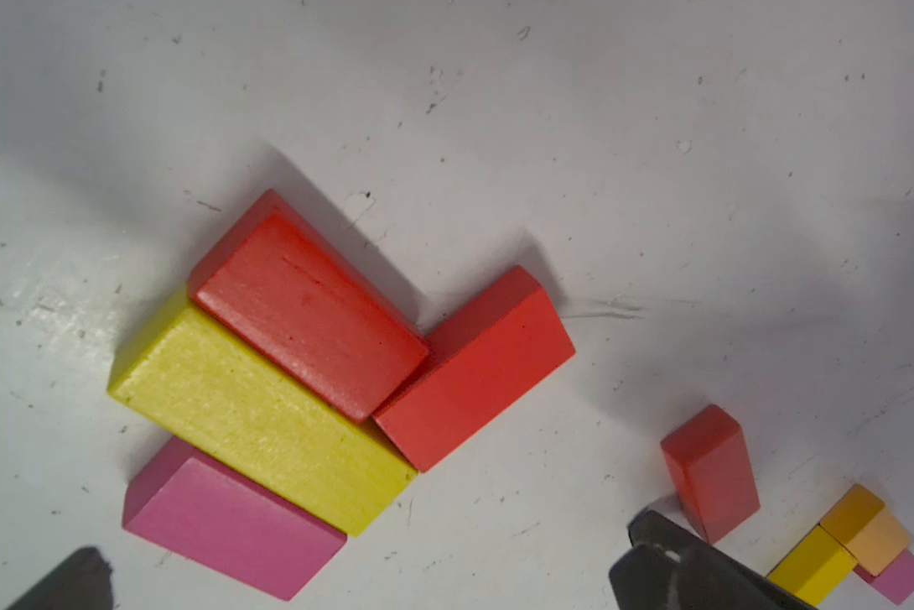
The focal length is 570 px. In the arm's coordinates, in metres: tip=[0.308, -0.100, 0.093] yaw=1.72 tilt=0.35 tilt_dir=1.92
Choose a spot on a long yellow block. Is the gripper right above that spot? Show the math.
Long yellow block: pixel (201, 384)
Spot straight below the gripper: (319, 371)
Error right in the image ≈ -0.029 m
Error up in the image ≈ 0.002 m
Image right, in the arm's axes = (cos(yaw), sin(yaw)) = (cos(1.72), sin(1.72)) = (-0.149, 0.989)
Image up, in the arm's axes = (-sin(yaw), cos(yaw)) = (-0.989, -0.149)
Move = error right × image right + error up × image up = -0.029 × (-0.149, 0.989) + 0.002 × (-0.989, -0.149) = (0.002, -0.029) m
Goal = tip + move = (0.308, -0.100) + (0.002, -0.029) = (0.310, -0.129) m
Length of the move = √(0.002² + (-0.029)²) = 0.029 m
Lined up (within 0.02 m)? 0.029 ≥ 0.02, so no
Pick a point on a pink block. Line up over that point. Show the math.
Pink block: pixel (195, 507)
Spot straight below the gripper: (319, 371)
Error right in the image ≈ -0.035 m
Error up in the image ≈ -0.034 m
Image right, in the arm's axes = (cos(yaw), sin(yaw)) = (cos(1.72), sin(1.72)) = (-0.149, 0.989)
Image up, in the arm's axes = (-sin(yaw), cos(yaw)) = (-0.989, -0.149)
Move = error right × image right + error up × image up = -0.035 × (-0.149, 0.989) + (-0.034) × (-0.989, -0.149) = (0.039, -0.030) m
Goal = tip + move = (0.308, -0.100) + (0.039, -0.030) = (0.347, -0.130) m
Length of the move = √(0.039² + (-0.030)²) = 0.049 m
Lined up to begin with (within 0.02 m)? 0.049 ≥ 0.02, so no
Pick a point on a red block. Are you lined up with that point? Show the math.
Red block: pixel (273, 283)
Spot straight below the gripper: (319, 371)
Error right in the image ≈ -0.009 m
Error up in the image ≈ 0.026 m
Image right, in the arm's axes = (cos(yaw), sin(yaw)) = (cos(1.72), sin(1.72)) = (-0.149, 0.989)
Image up, in the arm's axes = (-sin(yaw), cos(yaw)) = (-0.989, -0.149)
Move = error right × image right + error up × image up = -0.009 × (-0.149, 0.989) + 0.026 × (-0.989, -0.149) = (-0.024, -0.013) m
Goal = tip + move = (0.308, -0.100) + (-0.024, -0.013) = (0.284, -0.113) m
Length of the move = √((-0.024)² + (-0.013)²) = 0.027 m
Lined up (within 0.02 m)? 0.027 ≥ 0.02, so no
